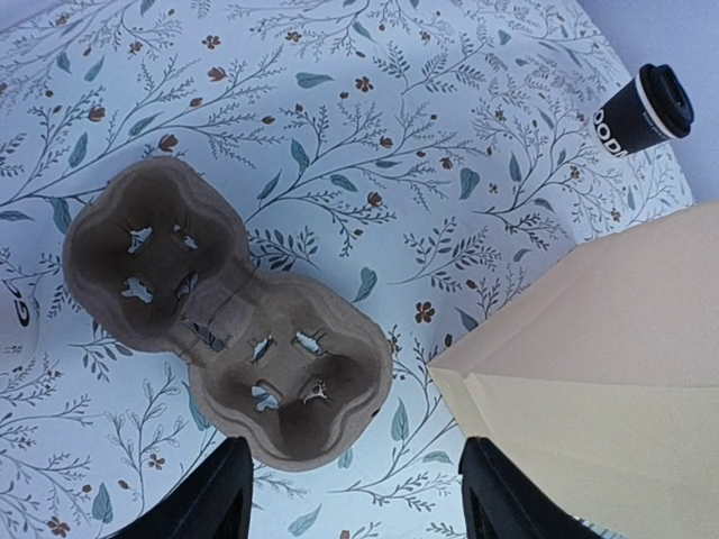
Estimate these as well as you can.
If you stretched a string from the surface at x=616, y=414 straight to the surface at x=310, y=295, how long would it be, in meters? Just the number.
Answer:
0.169
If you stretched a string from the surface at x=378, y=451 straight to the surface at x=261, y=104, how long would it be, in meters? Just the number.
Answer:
0.278
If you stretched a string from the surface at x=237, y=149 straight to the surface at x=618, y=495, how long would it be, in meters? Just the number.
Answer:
0.320
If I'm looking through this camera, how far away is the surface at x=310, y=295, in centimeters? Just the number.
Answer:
22.1
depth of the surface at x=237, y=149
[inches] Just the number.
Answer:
10.6
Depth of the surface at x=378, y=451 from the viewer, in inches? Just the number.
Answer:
9.9
